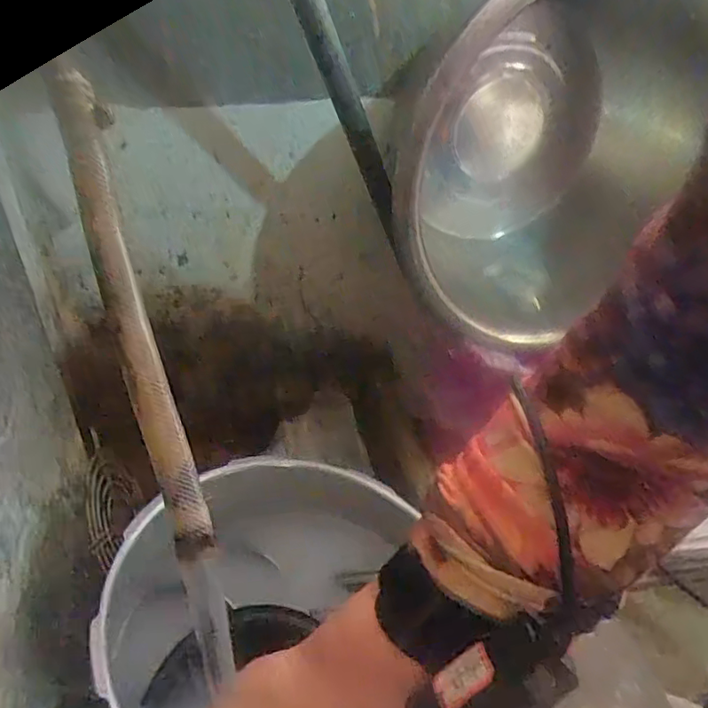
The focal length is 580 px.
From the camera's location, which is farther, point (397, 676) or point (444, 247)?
point (444, 247)

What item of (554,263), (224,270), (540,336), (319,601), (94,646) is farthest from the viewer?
(554,263)

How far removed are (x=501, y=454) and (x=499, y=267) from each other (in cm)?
67.1

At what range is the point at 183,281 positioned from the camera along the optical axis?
81.4cm

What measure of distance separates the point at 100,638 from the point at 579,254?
850 millimetres

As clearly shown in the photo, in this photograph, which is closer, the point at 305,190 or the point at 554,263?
the point at 305,190

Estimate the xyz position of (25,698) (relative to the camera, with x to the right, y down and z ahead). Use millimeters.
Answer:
(-263, 276, 460)

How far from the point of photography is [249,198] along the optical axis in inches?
30.71

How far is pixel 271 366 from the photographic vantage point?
100.6 cm

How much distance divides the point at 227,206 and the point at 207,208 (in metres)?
0.027

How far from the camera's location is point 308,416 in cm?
101.9

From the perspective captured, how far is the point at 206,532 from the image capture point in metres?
0.284

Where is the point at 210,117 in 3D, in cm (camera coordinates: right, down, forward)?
(-16.7, -27.5, 67.1)

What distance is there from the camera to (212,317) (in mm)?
882

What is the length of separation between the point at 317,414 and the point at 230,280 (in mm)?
307

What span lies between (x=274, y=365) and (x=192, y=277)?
247 millimetres

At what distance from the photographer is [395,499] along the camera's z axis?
63.7 centimetres

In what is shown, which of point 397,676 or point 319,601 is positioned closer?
point 397,676

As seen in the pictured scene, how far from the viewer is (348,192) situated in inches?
32.16

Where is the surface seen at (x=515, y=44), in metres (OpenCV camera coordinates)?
(0.195, -0.375, 0.699)

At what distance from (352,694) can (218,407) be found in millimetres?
814

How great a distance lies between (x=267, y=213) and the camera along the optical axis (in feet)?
2.685

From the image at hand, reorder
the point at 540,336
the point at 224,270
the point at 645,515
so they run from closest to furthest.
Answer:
the point at 645,515, the point at 540,336, the point at 224,270
